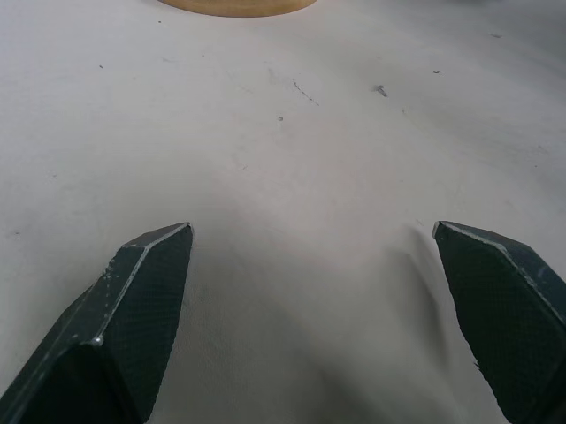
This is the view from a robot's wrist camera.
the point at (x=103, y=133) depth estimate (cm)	13.2
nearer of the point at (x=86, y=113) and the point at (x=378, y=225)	point at (x=378, y=225)
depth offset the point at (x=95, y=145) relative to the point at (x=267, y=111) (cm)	-2.1
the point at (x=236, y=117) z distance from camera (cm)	14.5
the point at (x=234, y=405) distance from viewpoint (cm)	8.3
